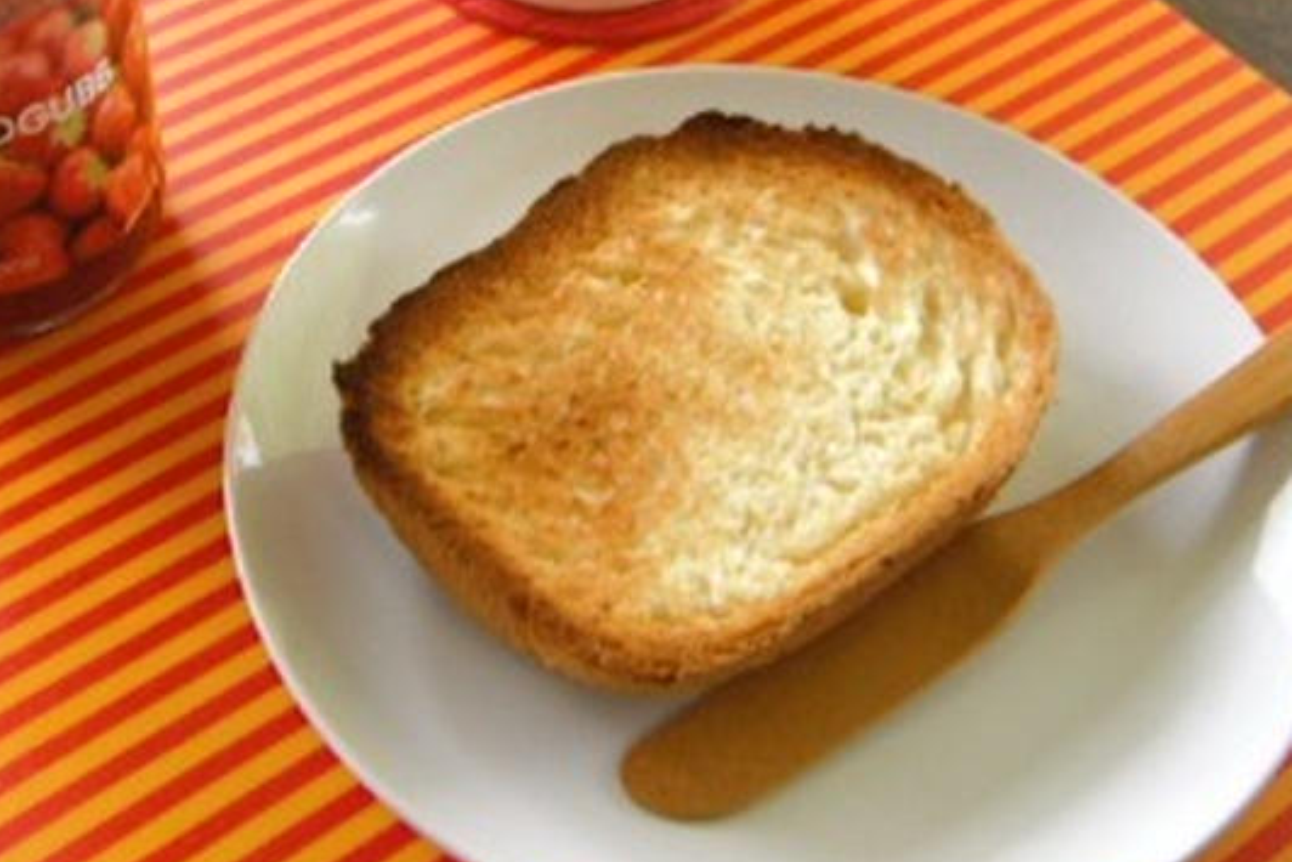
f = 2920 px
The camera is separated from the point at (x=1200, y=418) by 21.3 inches.
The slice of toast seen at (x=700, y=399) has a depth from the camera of 21.3 inches.
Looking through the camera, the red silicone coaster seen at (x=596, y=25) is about 25.6 inches away.
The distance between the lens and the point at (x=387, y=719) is 20.1 inches.
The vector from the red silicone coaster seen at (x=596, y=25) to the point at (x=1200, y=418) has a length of 6.9 inches.
